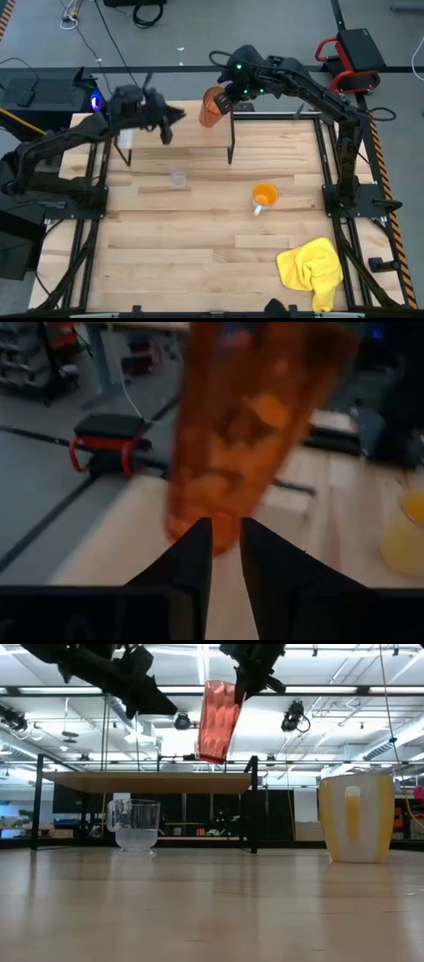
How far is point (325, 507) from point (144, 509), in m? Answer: Straight line: 0.34 m.
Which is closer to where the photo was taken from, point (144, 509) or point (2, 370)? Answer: Point (144, 509).
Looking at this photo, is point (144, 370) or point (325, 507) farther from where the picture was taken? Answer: My answer is point (144, 370).
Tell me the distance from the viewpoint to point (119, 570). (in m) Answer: I'd say 0.24 m.
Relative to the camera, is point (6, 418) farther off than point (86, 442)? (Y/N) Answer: Y
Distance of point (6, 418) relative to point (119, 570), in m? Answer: The distance is about 3.01 m.
